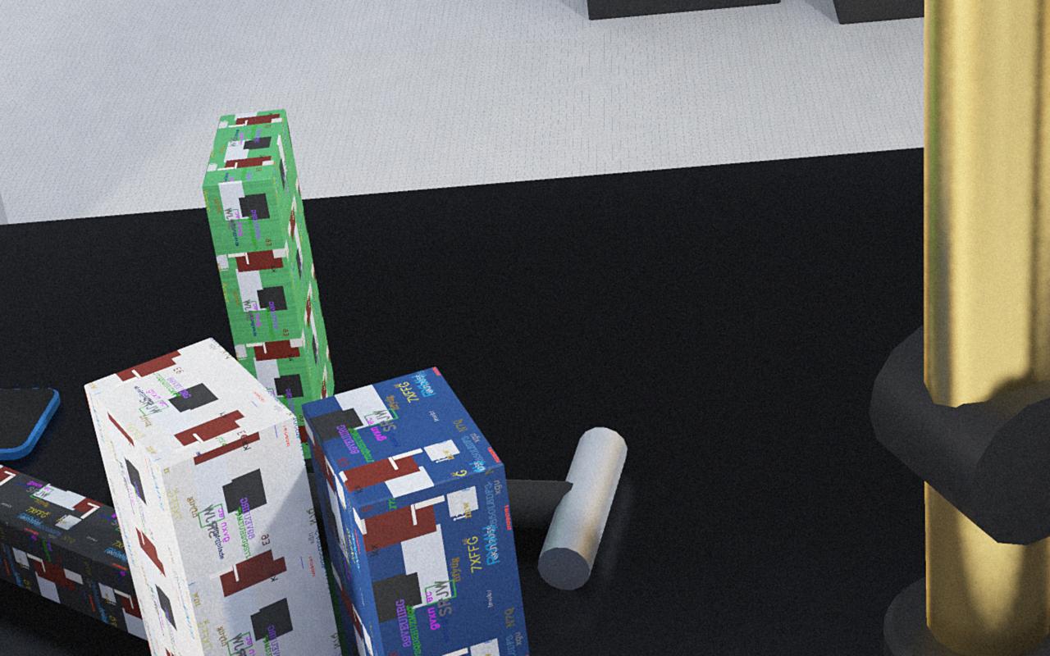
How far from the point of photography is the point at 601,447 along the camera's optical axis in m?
1.11

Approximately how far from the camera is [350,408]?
3.044ft

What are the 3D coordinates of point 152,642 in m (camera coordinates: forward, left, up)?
(1.005, 0.181, -0.153)

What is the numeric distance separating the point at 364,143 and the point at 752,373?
6.403 feet

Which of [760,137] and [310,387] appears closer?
[310,387]

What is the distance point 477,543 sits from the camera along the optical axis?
89.0cm

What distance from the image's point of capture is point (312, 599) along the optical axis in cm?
94.2

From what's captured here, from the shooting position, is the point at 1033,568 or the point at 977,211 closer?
the point at 977,211

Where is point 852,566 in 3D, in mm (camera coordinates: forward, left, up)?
(1040, -165, -120)

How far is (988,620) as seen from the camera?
0.90 meters

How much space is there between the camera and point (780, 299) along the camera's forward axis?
1.28m

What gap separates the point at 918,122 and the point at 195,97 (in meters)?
1.16

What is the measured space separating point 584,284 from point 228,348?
0.753ft

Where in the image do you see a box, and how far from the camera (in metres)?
(267, 261), 1.107 metres

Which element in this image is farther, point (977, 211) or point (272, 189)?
point (272, 189)

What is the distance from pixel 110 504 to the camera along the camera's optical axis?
3.744 feet

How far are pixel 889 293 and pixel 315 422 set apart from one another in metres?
0.48

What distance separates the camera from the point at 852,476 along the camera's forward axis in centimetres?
110.7
